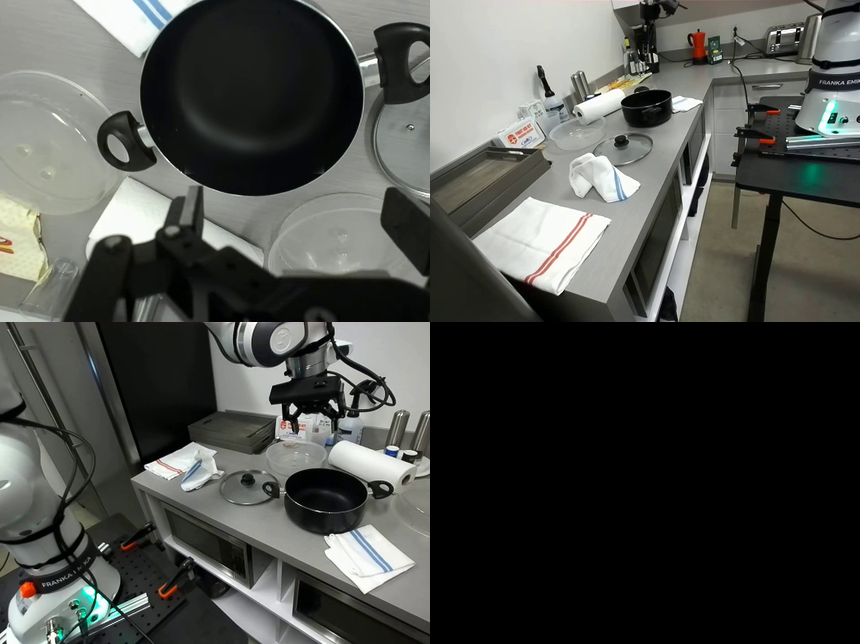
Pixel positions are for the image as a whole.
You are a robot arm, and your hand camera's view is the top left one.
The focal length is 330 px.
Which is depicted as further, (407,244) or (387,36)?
(387,36)

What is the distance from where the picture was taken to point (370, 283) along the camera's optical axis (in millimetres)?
93

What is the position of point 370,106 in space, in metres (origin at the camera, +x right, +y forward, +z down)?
(0.210, 0.434, -0.073)

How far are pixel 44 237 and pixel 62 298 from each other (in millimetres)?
130

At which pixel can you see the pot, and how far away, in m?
[252, 90], 0.451 m

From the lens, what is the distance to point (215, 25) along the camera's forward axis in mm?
408

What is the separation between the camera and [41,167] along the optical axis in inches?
22.82

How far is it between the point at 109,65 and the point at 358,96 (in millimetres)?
334

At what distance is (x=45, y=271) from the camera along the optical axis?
0.741m

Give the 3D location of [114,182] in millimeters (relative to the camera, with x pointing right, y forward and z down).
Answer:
(-174, 576, 38)

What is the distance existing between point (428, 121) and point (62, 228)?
26.49 inches

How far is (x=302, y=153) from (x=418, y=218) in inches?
12.95

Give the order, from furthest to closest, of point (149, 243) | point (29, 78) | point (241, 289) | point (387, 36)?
point (29, 78)
point (387, 36)
point (149, 243)
point (241, 289)

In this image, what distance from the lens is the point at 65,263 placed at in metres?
0.724

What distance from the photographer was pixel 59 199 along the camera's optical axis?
0.602m

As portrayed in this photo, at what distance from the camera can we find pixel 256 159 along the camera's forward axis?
48.8cm

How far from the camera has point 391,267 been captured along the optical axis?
0.578 m

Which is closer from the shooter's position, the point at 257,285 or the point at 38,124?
the point at 257,285
